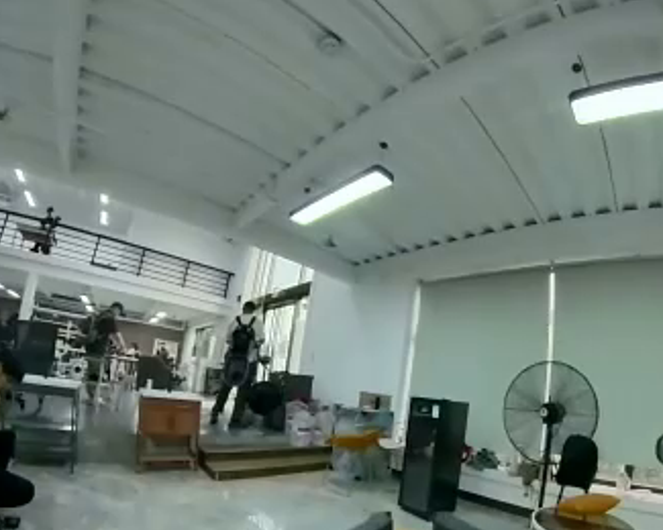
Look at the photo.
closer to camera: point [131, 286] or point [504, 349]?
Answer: Point [504, 349]
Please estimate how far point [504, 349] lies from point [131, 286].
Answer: Approximately 22.1 ft
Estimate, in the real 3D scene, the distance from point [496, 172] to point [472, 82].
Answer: Approximately 3.1 ft
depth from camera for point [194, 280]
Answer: Approximately 21.5 ft
